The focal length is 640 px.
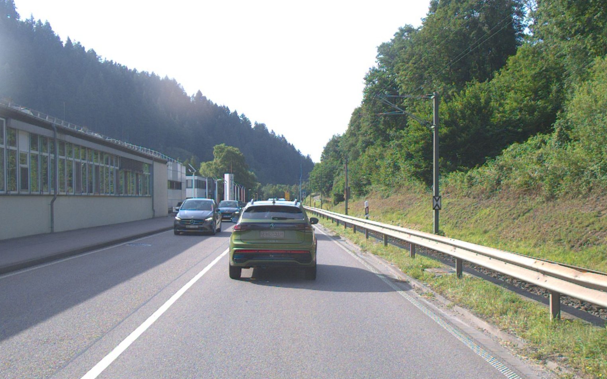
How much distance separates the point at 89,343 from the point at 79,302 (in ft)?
9.29

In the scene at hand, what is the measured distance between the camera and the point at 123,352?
6.39m

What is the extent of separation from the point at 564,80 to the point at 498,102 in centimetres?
1290

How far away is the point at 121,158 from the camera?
36075 millimetres

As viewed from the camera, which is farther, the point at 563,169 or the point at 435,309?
the point at 563,169

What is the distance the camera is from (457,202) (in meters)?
47.7

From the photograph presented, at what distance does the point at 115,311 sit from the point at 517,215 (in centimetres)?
3008

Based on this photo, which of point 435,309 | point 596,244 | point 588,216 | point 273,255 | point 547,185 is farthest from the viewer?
point 547,185

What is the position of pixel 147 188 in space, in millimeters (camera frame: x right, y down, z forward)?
(-10645, -61, 43717)

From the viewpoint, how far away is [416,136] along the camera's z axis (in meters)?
60.6

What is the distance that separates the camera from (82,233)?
25.2 m

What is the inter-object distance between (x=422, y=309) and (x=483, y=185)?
38377mm

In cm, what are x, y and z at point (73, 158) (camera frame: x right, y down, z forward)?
(-998, -128, 2778)

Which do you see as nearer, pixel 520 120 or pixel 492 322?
pixel 492 322

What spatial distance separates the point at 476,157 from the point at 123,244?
4459 centimetres

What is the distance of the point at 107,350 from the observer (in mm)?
6448

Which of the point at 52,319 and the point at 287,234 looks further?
the point at 287,234

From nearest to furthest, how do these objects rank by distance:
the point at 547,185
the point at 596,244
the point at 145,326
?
the point at 145,326 → the point at 596,244 → the point at 547,185

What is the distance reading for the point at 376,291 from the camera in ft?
36.3

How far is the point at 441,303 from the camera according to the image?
32.7 feet

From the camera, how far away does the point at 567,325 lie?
7.04 meters

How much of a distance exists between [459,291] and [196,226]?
64.1 ft

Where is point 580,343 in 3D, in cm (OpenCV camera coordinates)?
(268, 143, 627)
